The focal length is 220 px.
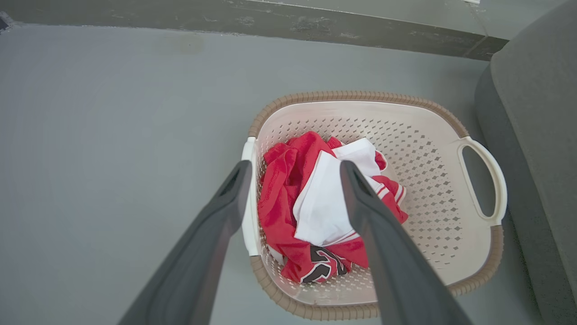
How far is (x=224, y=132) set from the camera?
380 millimetres

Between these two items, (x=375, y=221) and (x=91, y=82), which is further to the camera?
(x=91, y=82)

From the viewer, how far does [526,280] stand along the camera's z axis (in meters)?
0.374

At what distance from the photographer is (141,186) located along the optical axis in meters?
0.329

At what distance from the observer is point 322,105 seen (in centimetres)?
28.8

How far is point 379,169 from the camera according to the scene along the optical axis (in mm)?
360

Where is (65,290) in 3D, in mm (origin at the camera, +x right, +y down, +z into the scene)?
(-291, 178, 266)

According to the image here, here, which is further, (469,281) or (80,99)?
(80,99)

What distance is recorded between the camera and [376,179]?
33.8 centimetres

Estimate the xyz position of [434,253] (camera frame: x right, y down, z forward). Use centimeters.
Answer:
(19.0, 12.7, 27.6)

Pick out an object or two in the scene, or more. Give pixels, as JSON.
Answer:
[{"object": "grey upholstered seat", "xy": [536, 113]}]

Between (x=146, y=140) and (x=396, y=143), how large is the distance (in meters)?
0.402

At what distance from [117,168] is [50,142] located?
0.382 feet

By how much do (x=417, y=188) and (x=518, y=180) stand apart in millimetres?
183

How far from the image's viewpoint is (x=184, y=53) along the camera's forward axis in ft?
1.377

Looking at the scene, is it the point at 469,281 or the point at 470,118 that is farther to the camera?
the point at 470,118

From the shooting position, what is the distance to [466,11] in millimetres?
519

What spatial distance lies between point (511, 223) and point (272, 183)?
0.482 m
